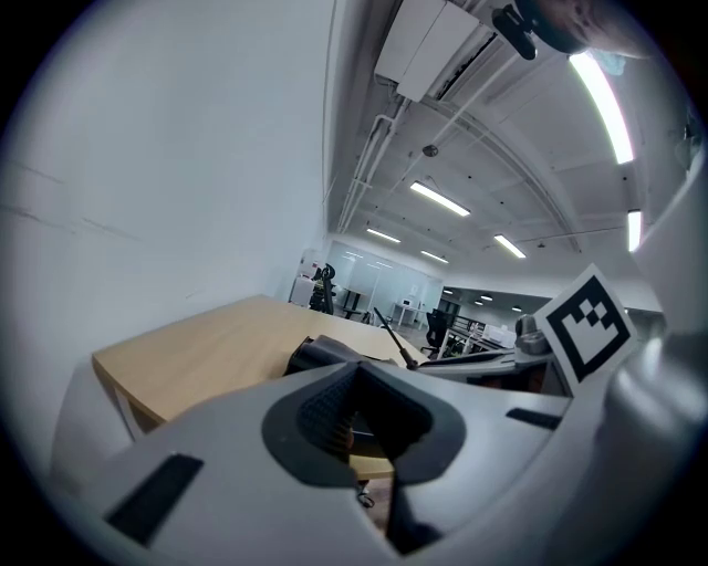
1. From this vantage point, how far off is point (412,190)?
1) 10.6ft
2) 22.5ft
1) 10.6ft
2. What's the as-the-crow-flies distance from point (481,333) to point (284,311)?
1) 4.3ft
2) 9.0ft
2) 9.0ft
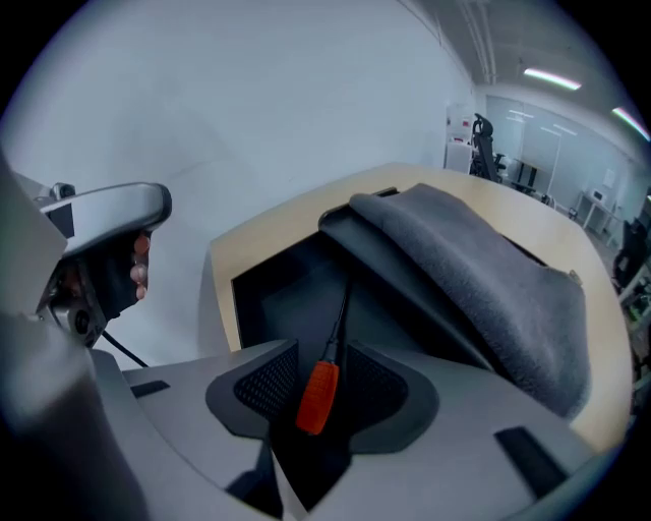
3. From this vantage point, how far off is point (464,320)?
0.3ft
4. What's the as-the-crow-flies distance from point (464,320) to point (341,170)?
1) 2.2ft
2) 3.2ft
1) 2.2ft
